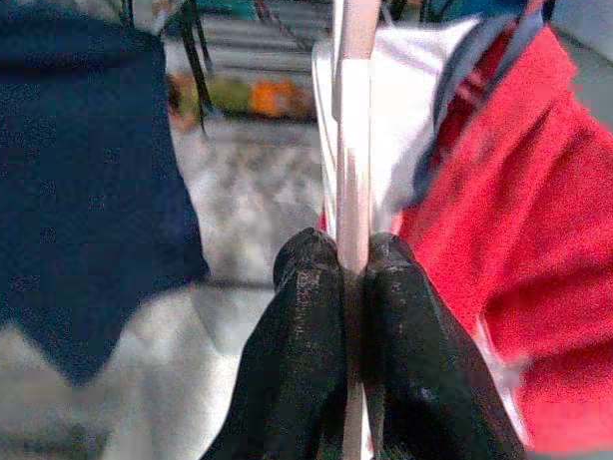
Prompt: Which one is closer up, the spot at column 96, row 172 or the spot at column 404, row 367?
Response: spot at column 404, row 367

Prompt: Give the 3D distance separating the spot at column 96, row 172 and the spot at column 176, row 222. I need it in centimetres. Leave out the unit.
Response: 11.8

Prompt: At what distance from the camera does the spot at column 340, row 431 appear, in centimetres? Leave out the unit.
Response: 6.2

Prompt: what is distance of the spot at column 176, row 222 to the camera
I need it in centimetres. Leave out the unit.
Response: 45.3

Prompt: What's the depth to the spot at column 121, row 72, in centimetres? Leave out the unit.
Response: 33.7

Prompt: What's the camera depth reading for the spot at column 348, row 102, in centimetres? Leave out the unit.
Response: 8.9

